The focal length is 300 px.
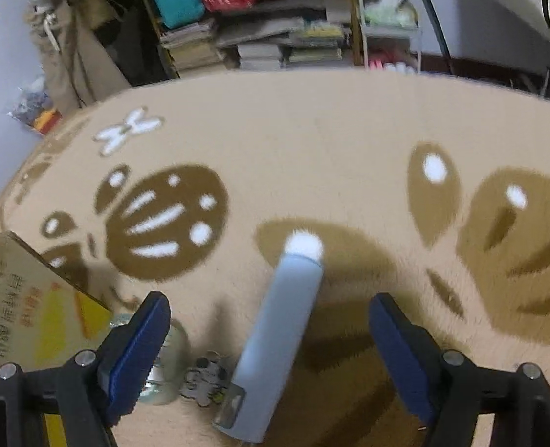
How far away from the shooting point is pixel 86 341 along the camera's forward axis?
16.1 cm

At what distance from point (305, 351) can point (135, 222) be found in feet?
0.568

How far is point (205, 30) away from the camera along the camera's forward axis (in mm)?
845

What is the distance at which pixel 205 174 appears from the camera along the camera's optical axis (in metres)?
0.256

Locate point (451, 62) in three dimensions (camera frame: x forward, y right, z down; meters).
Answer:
(0.986, 0.753, -0.674)

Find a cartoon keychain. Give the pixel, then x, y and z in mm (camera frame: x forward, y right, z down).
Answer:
[203, 380], at (153, -40, 90)

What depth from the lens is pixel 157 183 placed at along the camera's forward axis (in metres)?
0.260

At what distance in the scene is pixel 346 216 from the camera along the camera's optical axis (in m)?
0.209

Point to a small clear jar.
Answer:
[167, 360]

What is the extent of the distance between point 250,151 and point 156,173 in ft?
0.301

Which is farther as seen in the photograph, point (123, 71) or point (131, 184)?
point (123, 71)

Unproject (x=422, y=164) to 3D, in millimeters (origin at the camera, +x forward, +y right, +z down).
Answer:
(221, 120, -47)

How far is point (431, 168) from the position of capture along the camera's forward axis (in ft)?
0.713

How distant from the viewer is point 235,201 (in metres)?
0.233

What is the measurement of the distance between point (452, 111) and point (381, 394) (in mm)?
270

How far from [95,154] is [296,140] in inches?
9.87

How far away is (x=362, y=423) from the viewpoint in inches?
5.27

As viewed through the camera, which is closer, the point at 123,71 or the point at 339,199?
the point at 339,199

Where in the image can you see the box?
[1,316]
